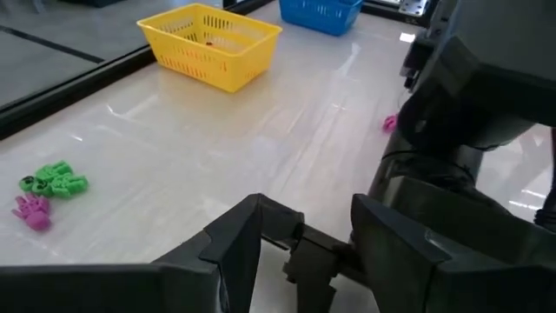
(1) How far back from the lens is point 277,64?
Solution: roughly 44.2 centimeters
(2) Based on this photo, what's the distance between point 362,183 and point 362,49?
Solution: roughly 33.8 centimeters
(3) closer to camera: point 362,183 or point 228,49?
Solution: point 362,183
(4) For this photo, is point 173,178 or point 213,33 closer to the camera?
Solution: point 173,178
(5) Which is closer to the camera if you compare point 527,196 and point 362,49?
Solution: point 527,196
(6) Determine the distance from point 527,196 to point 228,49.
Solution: roughly 42.5 centimeters
